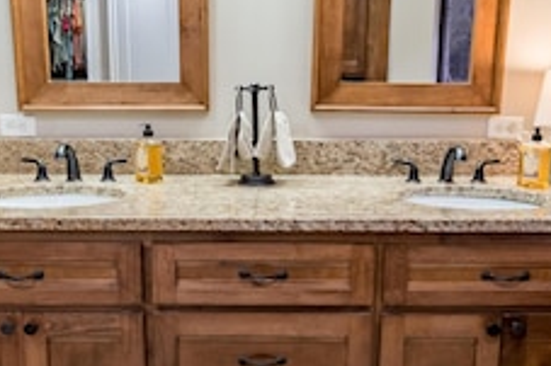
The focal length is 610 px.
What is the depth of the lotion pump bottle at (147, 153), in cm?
198.2
